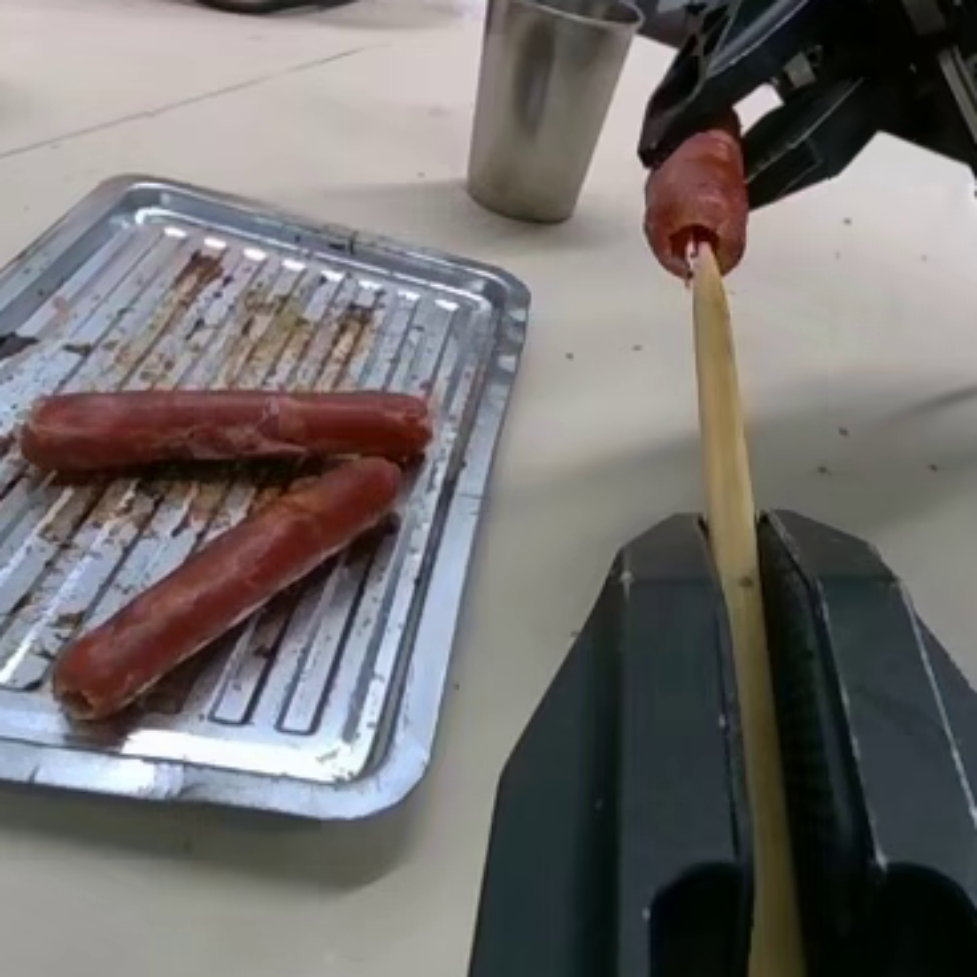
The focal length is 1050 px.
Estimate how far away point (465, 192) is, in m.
0.441
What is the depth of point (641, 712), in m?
0.066
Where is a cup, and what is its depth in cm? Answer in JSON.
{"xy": [556, 41], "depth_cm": 39.5}
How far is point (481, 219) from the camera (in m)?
0.424
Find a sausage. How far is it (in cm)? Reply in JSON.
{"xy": [314, 521], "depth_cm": 22.1}
